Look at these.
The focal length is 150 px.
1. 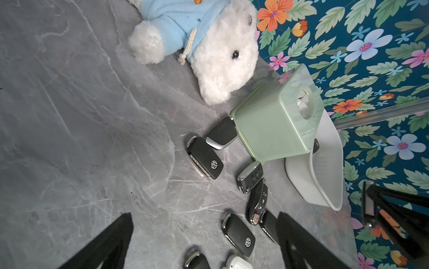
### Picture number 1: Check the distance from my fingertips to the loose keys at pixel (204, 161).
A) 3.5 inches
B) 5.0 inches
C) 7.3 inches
B)

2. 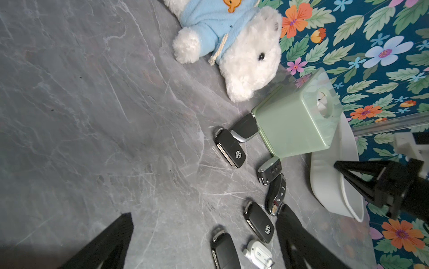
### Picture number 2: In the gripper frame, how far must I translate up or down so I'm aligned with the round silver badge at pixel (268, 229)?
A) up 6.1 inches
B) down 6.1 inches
B)

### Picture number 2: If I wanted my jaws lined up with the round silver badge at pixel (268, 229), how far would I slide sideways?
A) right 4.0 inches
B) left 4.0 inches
A)

